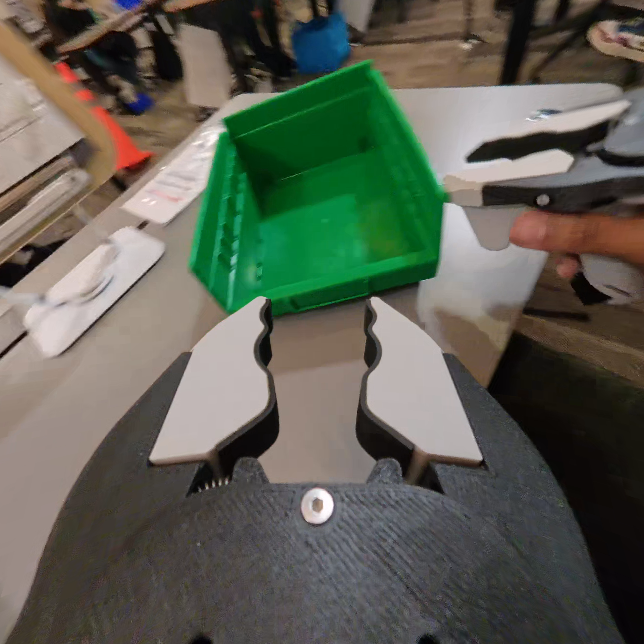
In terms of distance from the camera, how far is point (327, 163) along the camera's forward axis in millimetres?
430

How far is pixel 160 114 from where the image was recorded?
309.3cm

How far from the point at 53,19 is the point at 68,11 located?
0.209 m

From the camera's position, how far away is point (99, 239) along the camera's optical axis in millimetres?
513

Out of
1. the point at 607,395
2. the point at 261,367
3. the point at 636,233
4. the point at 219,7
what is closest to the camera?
the point at 261,367

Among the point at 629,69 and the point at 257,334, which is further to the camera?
the point at 629,69

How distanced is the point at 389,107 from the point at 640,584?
1.460 ft

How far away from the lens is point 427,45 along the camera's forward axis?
6.906ft

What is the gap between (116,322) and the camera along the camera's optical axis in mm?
381

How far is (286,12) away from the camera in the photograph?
3.687m

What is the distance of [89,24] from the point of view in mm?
3040

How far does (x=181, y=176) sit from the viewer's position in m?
0.553

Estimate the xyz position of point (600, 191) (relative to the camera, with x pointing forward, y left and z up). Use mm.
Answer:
(130, -134, 63)

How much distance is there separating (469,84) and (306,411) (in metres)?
2.320

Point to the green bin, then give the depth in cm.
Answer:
(313,209), 38.5 cm

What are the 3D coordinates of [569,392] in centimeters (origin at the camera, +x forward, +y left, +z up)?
(27.5, -25.3, -7.2)

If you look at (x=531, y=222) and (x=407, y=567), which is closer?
(x=407, y=567)

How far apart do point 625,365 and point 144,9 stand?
4.828 m
